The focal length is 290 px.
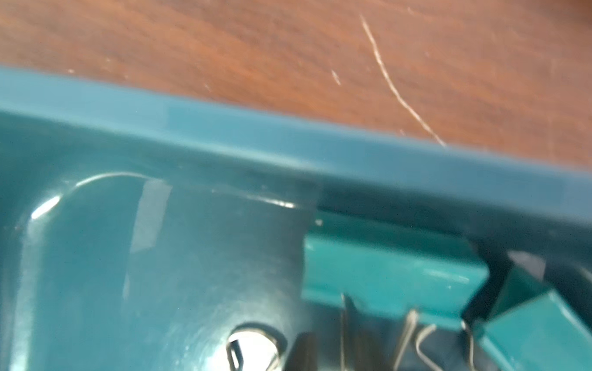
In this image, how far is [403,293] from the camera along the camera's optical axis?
8.6cm

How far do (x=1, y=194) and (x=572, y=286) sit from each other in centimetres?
18.0

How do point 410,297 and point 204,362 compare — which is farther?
point 204,362

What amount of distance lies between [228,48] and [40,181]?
75 millimetres

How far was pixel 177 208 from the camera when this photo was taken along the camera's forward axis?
0.360ft

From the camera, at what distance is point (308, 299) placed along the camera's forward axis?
0.104m

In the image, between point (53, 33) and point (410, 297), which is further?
point (53, 33)

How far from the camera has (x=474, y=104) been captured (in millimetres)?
99

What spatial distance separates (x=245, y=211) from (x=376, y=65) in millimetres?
67

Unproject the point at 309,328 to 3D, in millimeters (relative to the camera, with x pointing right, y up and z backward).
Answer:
(5, -47, -104)

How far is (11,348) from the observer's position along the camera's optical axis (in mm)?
112

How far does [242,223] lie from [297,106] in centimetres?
4.4

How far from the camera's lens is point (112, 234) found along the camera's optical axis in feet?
0.368

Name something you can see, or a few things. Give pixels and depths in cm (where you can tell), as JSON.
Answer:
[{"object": "binder clips", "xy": [389, 278], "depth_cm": 8.5}, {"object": "storage box", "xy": [343, 155]}]

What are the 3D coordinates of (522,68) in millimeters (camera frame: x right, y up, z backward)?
(79, 38, -96)

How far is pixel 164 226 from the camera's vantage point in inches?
4.36

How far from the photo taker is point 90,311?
0.376 feet
